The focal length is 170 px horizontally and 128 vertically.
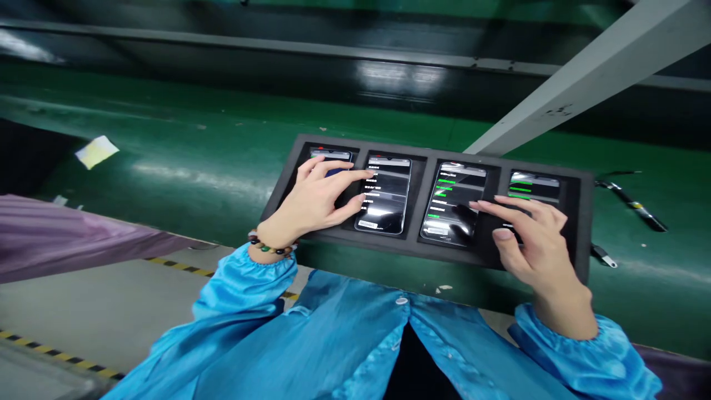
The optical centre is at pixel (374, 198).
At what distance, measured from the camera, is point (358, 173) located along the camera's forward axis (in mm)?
233

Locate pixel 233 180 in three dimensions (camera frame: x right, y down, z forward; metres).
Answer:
(-0.336, -0.058, 0.412)

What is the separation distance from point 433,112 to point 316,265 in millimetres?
531

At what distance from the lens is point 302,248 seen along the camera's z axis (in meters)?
0.35

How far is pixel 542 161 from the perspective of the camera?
416 mm

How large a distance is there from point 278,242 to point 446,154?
314mm

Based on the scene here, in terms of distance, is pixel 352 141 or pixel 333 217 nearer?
pixel 333 217

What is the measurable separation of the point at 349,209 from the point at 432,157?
180 millimetres

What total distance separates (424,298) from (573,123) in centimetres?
59.9

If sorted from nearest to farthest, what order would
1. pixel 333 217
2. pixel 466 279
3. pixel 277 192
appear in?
pixel 333 217, pixel 277 192, pixel 466 279

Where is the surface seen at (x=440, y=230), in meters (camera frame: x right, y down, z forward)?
(0.105, 0.066, 0.271)

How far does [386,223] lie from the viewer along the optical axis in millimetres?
282

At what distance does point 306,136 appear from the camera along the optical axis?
31.2 centimetres

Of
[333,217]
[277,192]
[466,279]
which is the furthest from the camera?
[466,279]

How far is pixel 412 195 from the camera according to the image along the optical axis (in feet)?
0.96

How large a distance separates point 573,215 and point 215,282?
0.54 m

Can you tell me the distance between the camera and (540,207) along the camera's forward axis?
21.2cm

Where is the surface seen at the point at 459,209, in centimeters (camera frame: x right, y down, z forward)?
(15.1, 2.4, 30.2)

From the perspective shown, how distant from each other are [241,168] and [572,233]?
65.4cm

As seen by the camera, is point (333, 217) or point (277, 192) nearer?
point (333, 217)

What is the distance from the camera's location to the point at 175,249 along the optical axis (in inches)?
46.94

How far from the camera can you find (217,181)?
41.3 centimetres
